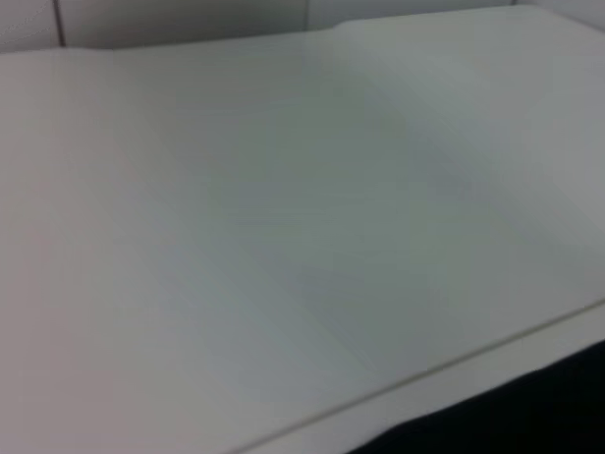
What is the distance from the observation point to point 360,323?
393mm

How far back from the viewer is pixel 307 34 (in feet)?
2.726

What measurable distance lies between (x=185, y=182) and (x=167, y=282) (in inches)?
5.04

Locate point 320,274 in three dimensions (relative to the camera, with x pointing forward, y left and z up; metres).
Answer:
(0.430, -0.013, -0.034)

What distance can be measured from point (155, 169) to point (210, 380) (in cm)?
23.9

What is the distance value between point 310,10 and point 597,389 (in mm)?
668

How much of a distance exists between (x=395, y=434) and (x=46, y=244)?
0.910 feet

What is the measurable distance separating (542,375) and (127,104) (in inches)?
18.39

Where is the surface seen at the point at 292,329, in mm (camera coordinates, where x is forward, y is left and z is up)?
(384, 7, -66)

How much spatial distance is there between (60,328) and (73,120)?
280 millimetres

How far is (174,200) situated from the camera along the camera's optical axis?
48.9 cm

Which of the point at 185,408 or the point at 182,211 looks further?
the point at 182,211

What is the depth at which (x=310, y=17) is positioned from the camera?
87.3 cm

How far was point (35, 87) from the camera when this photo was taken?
634mm

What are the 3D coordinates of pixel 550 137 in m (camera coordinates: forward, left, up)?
(0.640, -0.261, 0.095)

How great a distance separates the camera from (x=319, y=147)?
579 mm

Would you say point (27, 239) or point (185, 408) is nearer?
point (185, 408)

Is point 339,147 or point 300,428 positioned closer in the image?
point 300,428

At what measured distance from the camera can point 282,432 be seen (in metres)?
0.324

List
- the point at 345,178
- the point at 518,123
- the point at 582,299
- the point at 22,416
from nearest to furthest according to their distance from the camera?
the point at 22,416
the point at 582,299
the point at 345,178
the point at 518,123

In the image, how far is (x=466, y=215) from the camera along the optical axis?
50.5cm

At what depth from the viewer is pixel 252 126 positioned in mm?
604

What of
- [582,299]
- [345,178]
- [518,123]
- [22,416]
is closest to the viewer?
[22,416]
